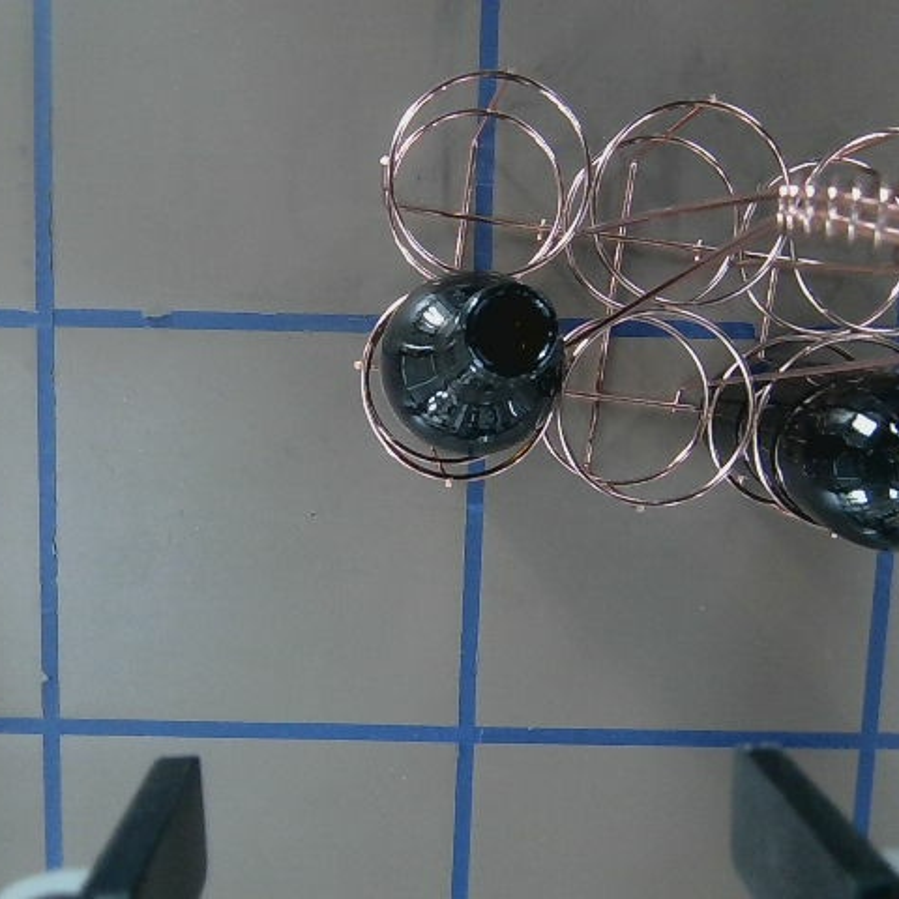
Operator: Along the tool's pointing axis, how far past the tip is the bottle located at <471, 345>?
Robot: 0.082 metres ahead.
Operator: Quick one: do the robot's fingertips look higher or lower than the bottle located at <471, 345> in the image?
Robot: The robot's fingertips are lower in the image.
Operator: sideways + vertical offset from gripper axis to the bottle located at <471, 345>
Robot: Shift 0.008 metres to the right and 0.080 metres up.
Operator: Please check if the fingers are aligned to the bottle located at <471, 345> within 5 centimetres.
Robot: no
